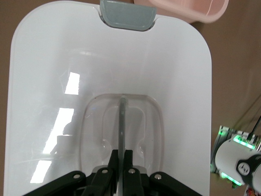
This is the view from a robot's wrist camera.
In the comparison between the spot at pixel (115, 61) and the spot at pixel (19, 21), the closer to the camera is the spot at pixel (115, 61).
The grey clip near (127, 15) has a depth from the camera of 17.8 centimeters.
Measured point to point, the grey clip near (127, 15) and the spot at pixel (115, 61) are 5.3 centimeters apart.
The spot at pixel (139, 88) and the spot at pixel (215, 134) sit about 54.8 centimeters from each other.
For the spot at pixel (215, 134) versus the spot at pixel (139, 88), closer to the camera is the spot at pixel (139, 88).
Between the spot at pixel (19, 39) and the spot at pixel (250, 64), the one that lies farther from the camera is the spot at pixel (250, 64).
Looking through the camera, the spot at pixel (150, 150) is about 20.3 centimeters away.
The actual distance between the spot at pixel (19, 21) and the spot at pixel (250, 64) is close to 77.5 centimeters.
